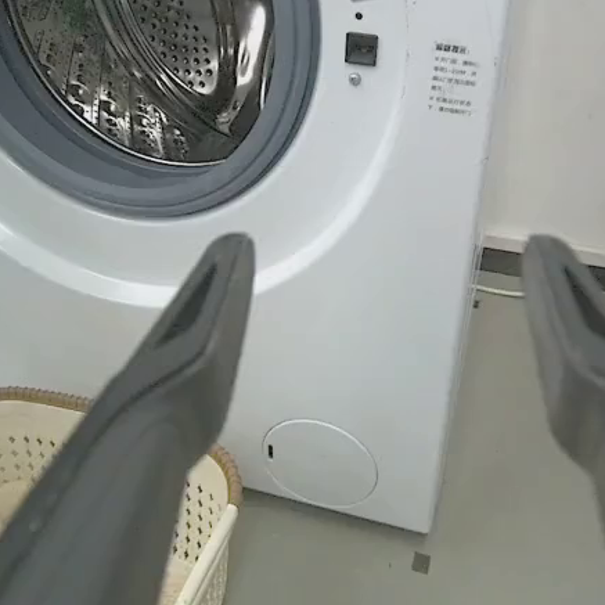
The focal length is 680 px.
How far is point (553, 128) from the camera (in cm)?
99.0
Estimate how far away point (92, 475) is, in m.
0.07
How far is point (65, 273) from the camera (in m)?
0.62
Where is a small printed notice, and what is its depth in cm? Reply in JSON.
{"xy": [456, 67], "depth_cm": 43.9}
